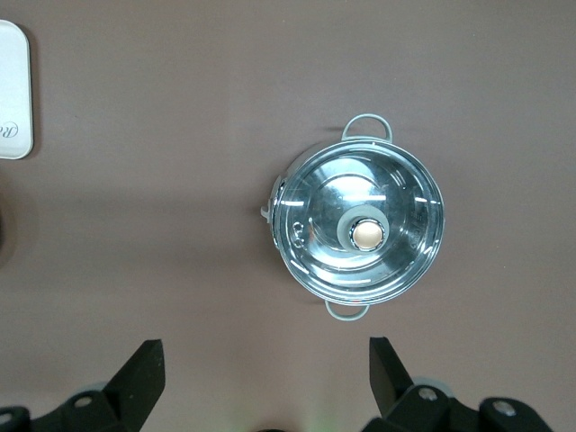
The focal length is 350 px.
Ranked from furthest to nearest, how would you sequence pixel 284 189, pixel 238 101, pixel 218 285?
pixel 218 285 → pixel 238 101 → pixel 284 189

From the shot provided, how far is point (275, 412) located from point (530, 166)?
0.67 metres

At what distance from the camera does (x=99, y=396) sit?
0.11 m

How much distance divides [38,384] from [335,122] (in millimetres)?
763

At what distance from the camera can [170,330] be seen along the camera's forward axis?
2.172ft

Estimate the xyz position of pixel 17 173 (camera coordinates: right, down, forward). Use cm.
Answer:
(-48.1, -7.8, 60.8)

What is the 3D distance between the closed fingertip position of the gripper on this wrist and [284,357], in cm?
55.2

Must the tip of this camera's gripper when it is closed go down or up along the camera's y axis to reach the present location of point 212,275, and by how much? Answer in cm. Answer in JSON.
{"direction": "down", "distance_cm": 4.8}

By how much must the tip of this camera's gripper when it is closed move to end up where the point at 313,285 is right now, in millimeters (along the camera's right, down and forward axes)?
(45, 41, 352)

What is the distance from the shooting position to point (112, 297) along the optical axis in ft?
2.14

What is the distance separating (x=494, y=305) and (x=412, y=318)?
15.7cm

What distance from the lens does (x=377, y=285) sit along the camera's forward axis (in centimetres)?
53.5

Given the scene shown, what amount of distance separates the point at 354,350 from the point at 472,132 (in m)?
0.45

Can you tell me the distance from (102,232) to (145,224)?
0.08 m

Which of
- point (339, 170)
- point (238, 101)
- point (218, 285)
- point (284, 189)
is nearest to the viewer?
point (284, 189)

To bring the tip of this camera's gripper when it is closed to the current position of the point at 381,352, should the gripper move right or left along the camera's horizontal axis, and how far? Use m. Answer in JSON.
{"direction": "right", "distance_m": 0.045}

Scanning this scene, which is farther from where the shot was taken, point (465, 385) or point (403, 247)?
point (465, 385)

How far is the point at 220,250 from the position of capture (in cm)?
63.5

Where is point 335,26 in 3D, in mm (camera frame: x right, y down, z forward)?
(73, -312, 565)

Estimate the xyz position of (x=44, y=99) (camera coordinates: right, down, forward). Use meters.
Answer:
(-0.417, -0.200, 0.585)

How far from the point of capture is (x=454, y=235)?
0.63 m

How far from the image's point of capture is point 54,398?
68.8cm

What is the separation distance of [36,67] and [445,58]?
68.1cm

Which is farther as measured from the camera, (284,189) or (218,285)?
(218,285)

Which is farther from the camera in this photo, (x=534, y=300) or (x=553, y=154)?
(x=534, y=300)

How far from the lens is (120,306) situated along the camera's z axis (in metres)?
0.65

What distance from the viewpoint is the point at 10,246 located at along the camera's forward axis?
24.89 inches
